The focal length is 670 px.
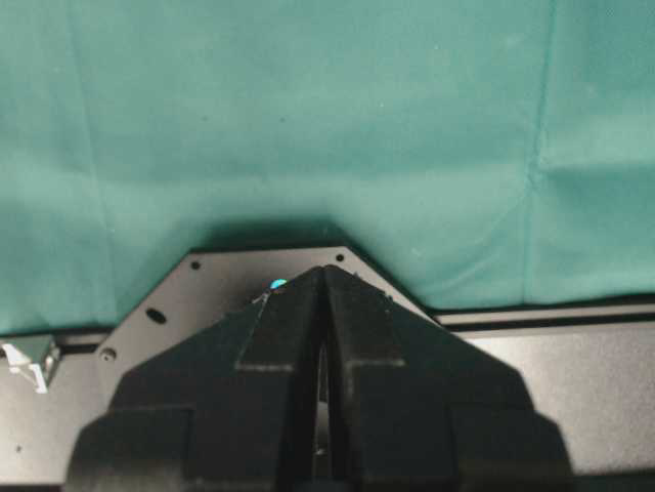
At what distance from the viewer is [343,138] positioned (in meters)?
0.35

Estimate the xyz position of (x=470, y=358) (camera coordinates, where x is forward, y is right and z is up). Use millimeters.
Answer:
(100, 22, -15)

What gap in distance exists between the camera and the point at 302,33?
12.93 inches

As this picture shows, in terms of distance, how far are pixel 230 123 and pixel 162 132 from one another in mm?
36

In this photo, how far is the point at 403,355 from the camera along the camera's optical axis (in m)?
0.10

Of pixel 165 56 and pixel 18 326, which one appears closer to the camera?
pixel 165 56

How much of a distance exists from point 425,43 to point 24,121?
20.9cm

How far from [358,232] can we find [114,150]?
0.460ft

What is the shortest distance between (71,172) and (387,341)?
294 millimetres

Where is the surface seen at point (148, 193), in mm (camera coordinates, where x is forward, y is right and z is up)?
(364, -95, 35)

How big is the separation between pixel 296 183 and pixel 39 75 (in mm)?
141

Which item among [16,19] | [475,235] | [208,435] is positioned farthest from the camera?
[475,235]

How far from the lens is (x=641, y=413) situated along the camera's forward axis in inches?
18.09

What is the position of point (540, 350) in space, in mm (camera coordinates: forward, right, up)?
(425, 139, -59)

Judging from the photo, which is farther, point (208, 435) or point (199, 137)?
point (199, 137)

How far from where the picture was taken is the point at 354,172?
1.192 ft

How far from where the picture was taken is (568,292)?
0.41 m

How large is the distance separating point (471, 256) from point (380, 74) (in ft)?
0.40

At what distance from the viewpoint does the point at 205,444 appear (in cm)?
8.0

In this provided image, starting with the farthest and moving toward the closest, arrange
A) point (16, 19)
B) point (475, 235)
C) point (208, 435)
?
point (475, 235) → point (16, 19) → point (208, 435)

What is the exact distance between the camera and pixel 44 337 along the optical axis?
1.290 feet

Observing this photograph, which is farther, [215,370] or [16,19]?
[16,19]

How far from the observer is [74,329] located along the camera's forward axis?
40.1cm
